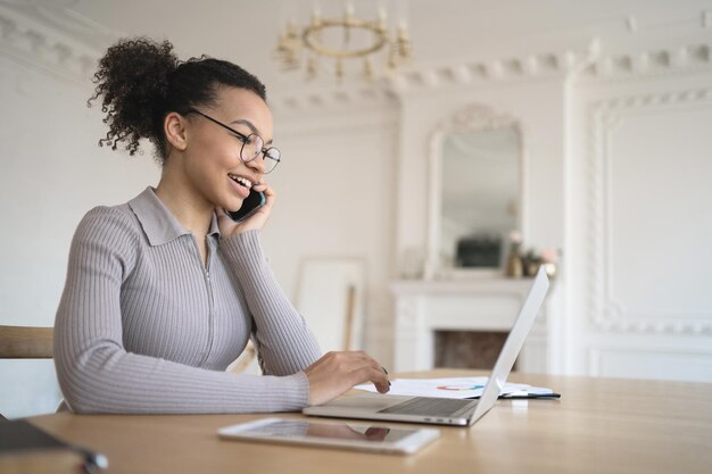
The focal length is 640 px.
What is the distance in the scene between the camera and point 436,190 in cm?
518

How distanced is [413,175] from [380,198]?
16.3 inches

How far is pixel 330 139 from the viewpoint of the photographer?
232 inches

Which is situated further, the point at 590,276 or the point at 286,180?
the point at 286,180

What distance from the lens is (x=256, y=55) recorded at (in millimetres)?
4934

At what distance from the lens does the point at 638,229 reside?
4637 mm

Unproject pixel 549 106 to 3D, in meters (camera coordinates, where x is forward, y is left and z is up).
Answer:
(4.90, -1.48, 1.00)

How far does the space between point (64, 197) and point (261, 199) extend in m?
2.93

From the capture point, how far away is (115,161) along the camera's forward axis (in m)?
2.83

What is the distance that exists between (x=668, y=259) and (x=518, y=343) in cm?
408

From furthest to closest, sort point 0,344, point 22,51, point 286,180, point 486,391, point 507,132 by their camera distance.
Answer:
point 286,180
point 507,132
point 22,51
point 0,344
point 486,391

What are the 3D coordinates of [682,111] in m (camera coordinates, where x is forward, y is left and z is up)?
(4.63, -2.35, 0.90)

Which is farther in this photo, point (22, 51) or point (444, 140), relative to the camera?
point (444, 140)

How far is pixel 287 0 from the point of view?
409cm

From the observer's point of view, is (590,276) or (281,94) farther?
(281,94)

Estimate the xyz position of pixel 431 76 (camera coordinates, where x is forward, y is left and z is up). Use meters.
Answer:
(5.14, -0.60, 1.28)

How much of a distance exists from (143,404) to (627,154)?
462 cm

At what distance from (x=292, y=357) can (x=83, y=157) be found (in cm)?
274

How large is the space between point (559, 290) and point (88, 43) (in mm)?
3769

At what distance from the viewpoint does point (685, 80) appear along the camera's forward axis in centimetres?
465

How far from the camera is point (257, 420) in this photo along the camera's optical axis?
0.81 m

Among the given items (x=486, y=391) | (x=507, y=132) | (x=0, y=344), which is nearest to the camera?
(x=486, y=391)

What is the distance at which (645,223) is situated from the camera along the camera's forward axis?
462 centimetres
